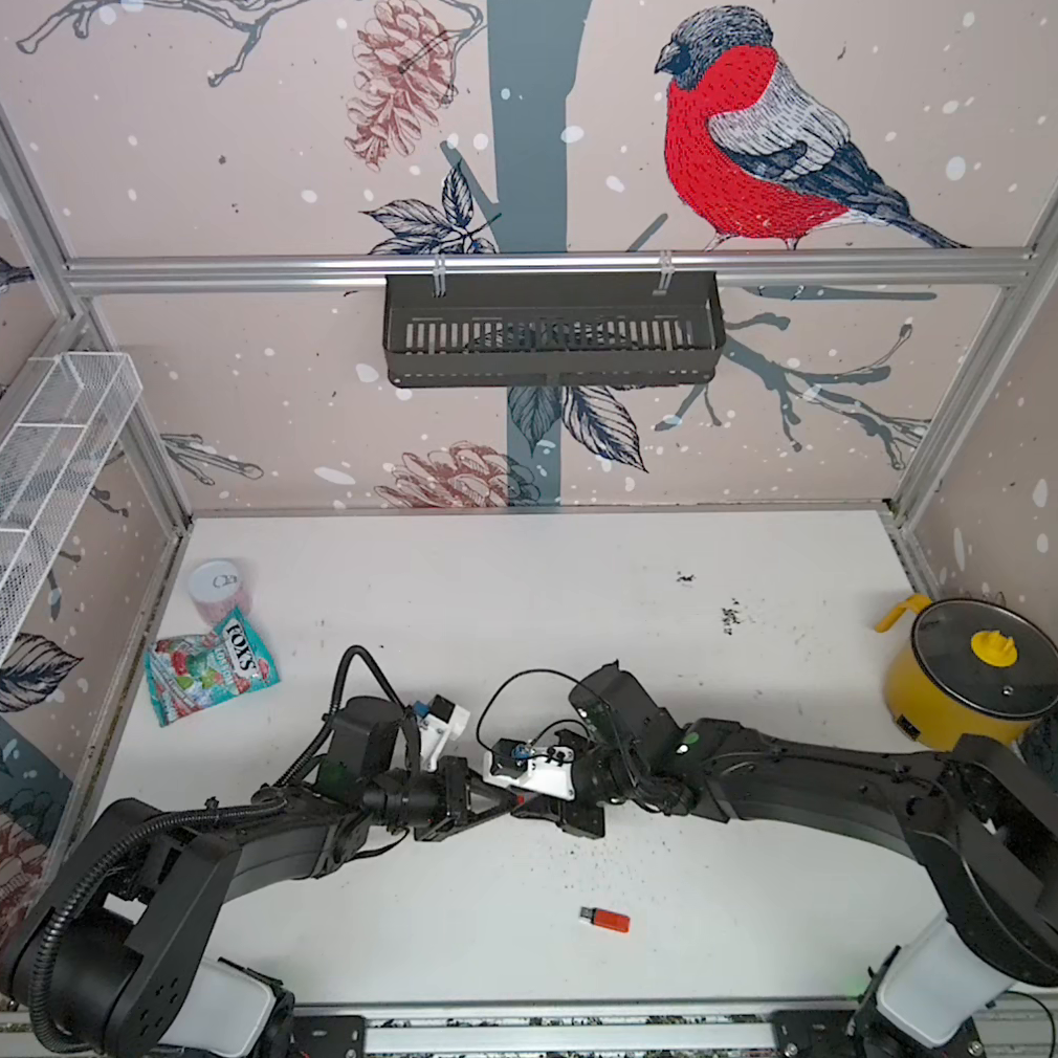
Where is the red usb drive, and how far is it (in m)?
(596, 917), 0.830 m
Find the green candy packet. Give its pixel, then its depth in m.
(184, 674), 0.994 m
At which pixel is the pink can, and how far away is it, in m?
(216, 588), 1.071 m
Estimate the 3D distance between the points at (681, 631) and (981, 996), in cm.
59.4
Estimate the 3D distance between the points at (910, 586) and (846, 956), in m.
0.575
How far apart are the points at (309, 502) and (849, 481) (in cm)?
88.3
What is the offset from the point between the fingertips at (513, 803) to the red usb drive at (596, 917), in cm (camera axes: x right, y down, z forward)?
9.0, 12.0, -1.1
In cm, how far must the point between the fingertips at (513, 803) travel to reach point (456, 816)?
10.5
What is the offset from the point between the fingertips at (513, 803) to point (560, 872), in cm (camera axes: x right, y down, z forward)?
5.4, 8.6, 2.8
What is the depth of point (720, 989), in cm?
79.0
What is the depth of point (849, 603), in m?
1.124
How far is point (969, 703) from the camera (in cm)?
86.8
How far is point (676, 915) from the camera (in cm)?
84.3
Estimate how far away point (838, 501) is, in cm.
129.2
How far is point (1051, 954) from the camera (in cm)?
44.2
